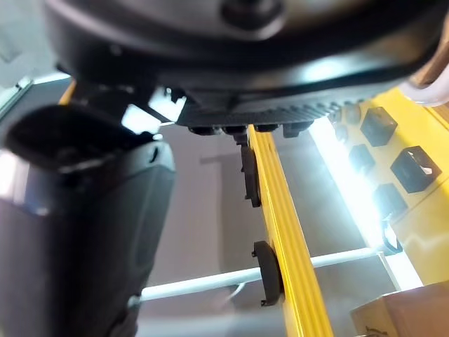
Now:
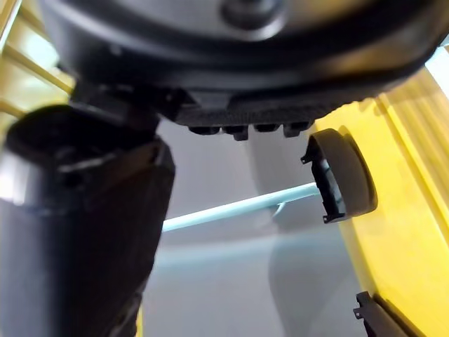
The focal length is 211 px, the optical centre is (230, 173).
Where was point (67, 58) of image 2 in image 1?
on the gripper
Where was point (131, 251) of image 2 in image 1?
on the gripper
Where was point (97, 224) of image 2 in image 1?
on the gripper
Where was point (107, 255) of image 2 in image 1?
on the gripper
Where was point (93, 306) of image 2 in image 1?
on the gripper
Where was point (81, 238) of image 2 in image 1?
on the gripper
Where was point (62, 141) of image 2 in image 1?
on the gripper
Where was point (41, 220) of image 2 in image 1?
on the gripper
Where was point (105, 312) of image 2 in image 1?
on the gripper
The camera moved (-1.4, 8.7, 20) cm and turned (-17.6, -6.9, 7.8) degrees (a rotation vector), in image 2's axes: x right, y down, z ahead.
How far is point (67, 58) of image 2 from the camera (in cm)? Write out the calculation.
Match in image 1: it moves with the camera, so can't triangulate
Estimated depth ≈ 4.8 cm
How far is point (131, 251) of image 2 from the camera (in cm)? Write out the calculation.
Match in image 1: it moves with the camera, so can't triangulate
Estimated depth ≈ 5.8 cm
